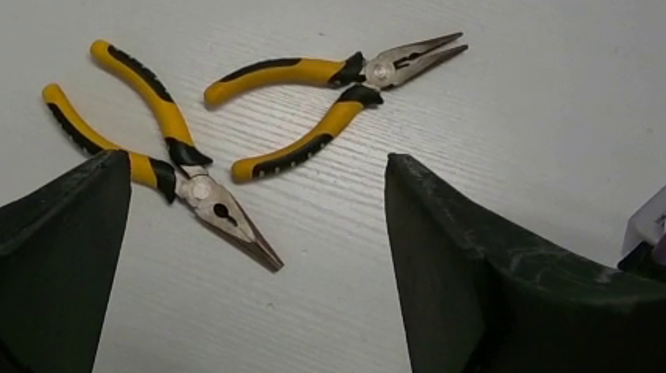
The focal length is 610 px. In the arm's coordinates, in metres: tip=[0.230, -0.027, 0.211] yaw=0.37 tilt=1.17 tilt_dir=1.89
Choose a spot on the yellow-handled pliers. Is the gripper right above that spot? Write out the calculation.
Yellow-handled pliers: at (185, 181)
Where the gripper would land: (228, 225)
Error right in the image ≈ -0.024 m
Error up in the image ≈ 0.023 m
Image right, in the arm's axes = (cos(yaw), sin(yaw)) = (cos(0.37), sin(0.37)) = (0.932, 0.362)
Image up, in the arm's axes = (-sin(yaw), cos(yaw)) = (-0.362, 0.932)
Move = error right * image right + error up * image up = -0.024 * (0.932, 0.362) + 0.023 * (-0.362, 0.932) = (-0.031, 0.013) m
Target = tip + move = (0.230, -0.027) + (-0.031, 0.013) = (0.199, -0.014) m
Distance to move = sqrt((-0.031)^2 + 0.013^2) = 0.034 m
Lined up (within 0.02 m)? 0.034 >= 0.02, so no
